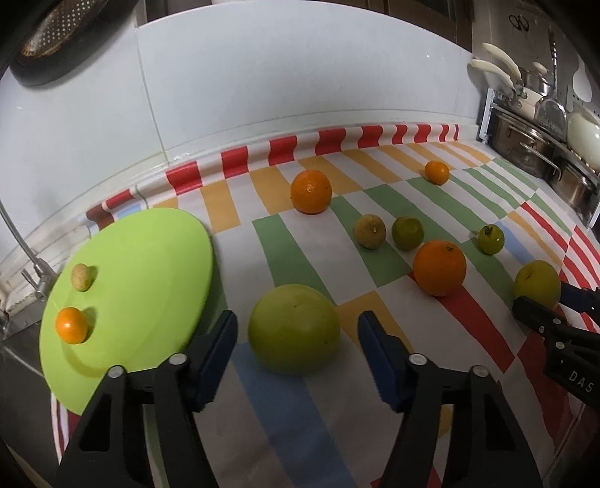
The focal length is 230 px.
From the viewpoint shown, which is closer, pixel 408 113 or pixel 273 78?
pixel 273 78

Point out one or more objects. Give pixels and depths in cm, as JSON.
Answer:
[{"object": "green plate", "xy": [150, 270], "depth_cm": 17.9}, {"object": "large green fruit", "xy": [294, 330], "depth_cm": 10.0}, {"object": "striped cloth", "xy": [285, 240], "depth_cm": 19.8}]

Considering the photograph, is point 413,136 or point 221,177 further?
point 413,136

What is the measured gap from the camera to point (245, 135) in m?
0.28

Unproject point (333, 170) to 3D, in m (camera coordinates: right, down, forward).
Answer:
(0.046, -0.110, 0.283)

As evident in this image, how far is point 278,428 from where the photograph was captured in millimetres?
99

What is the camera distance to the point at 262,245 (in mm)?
195

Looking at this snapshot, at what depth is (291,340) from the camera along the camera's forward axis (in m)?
0.10

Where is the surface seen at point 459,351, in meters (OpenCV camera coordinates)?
(0.107, 0.064, 0.115)

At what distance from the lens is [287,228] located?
0.21m

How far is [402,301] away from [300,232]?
0.345 ft

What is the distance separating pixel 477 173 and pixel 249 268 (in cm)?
39.2

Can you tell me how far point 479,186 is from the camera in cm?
25.7

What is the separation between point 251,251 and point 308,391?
12.1 cm

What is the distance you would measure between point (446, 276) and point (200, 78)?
1.058ft

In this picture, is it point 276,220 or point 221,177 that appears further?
point 221,177

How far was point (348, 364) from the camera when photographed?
0.401 ft

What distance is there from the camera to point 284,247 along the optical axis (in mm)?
191
